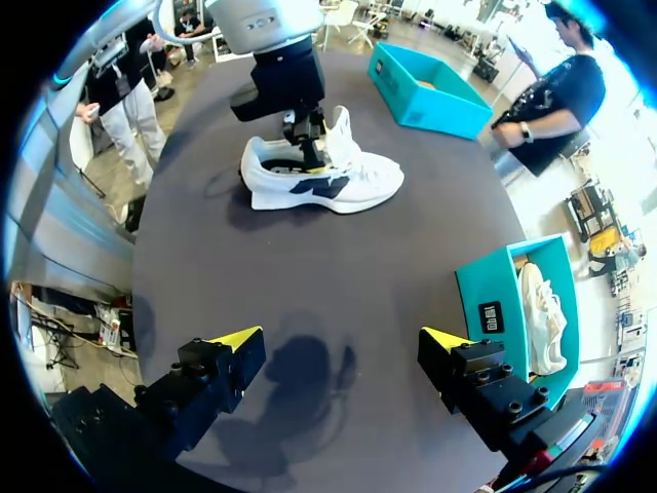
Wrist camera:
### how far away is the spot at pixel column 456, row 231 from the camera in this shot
42.1 cm

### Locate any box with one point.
column 494, row 298

